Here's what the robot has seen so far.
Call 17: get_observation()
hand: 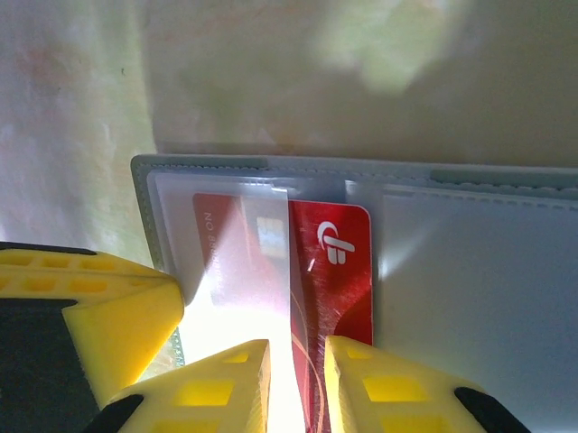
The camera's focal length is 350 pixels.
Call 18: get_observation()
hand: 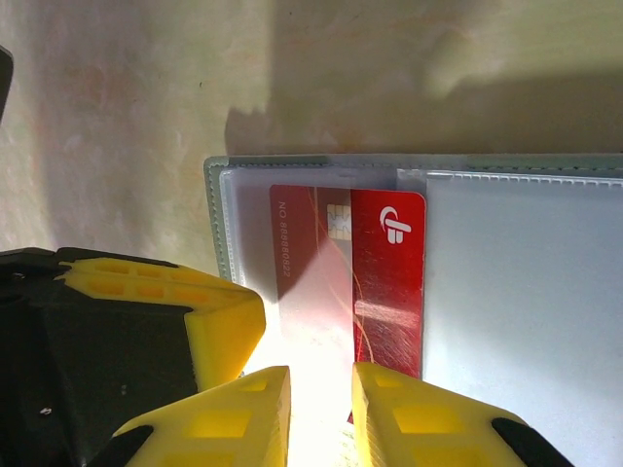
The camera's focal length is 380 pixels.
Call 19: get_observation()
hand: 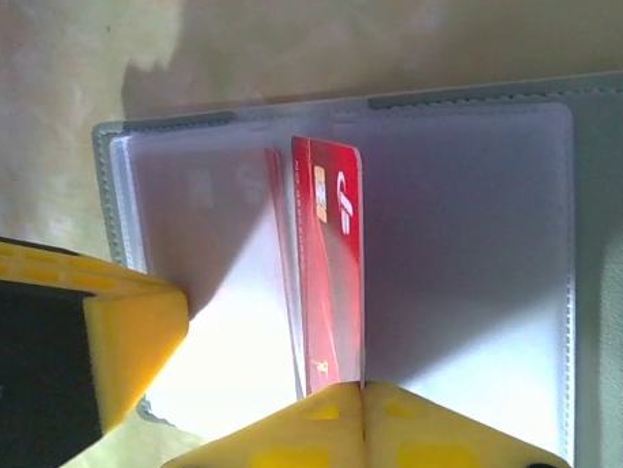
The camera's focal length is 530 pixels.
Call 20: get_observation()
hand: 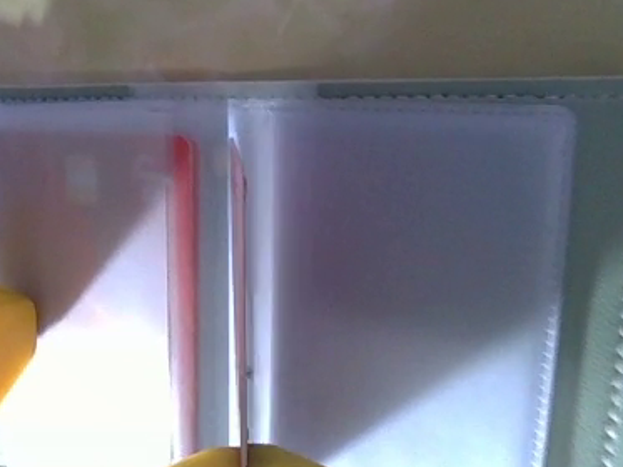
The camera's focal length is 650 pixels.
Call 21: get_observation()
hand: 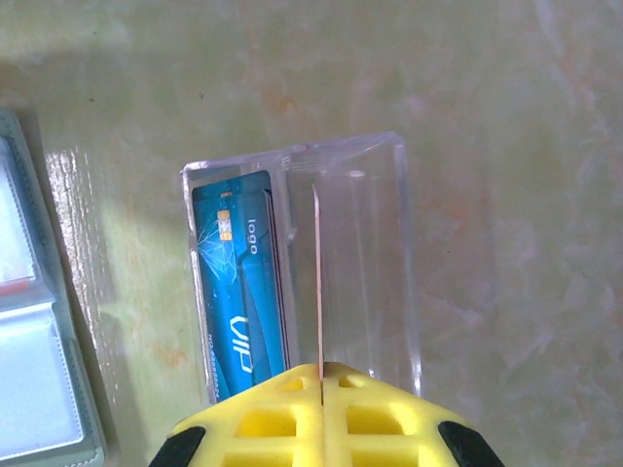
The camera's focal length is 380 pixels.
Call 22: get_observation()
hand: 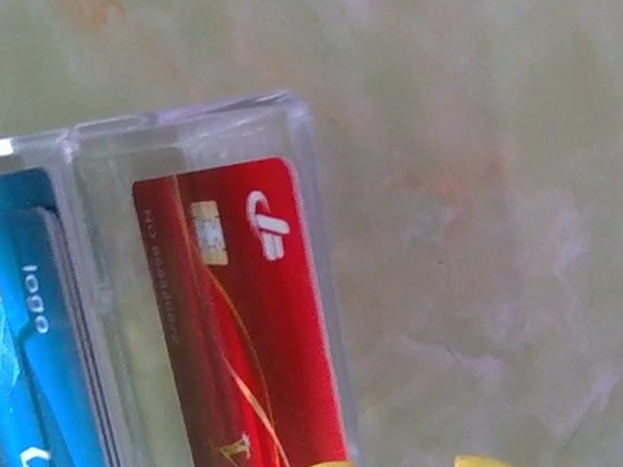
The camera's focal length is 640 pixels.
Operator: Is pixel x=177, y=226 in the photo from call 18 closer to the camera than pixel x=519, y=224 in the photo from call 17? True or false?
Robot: False.
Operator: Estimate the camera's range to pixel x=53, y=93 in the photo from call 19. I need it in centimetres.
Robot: 19.6
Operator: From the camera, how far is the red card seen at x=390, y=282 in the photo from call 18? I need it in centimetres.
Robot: 11.2
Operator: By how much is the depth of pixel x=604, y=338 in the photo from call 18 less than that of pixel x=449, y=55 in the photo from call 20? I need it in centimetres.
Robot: 3.6
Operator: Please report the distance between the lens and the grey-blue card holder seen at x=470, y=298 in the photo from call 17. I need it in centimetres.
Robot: 7.4
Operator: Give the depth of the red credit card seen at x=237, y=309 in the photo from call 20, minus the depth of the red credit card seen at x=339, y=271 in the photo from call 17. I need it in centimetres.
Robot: 4.0
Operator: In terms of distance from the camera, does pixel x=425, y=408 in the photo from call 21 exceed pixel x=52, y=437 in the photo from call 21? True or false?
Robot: False.
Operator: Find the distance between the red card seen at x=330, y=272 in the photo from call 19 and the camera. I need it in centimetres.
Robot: 11.1
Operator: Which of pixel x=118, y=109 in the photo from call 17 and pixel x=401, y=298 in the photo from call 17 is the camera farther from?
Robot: pixel x=118, y=109 in the photo from call 17
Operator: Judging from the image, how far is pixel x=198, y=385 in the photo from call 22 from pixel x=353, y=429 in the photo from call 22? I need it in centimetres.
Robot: 6.6
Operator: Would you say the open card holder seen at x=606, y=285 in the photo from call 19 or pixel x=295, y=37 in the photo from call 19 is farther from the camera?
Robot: pixel x=295, y=37 in the photo from call 19
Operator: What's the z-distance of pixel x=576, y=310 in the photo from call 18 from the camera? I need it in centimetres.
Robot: 8.5
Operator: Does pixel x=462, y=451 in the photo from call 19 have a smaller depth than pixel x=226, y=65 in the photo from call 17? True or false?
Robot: True.
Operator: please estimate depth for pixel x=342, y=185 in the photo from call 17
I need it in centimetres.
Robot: 8.0
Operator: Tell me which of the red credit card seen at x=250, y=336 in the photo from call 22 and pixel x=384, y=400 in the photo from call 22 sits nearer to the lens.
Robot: red credit card seen at x=250, y=336 in the photo from call 22
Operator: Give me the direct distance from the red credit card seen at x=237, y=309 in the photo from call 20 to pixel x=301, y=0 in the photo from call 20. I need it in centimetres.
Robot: 6.1
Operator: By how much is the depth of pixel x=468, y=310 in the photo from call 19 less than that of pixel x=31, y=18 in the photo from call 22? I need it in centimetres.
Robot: 3.0
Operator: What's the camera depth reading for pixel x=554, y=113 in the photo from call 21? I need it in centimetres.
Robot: 16.6
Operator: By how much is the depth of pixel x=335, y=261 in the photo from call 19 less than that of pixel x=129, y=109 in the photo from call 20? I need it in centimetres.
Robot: 2.7
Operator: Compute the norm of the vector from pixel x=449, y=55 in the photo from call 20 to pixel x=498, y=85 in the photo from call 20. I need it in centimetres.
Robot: 1.0
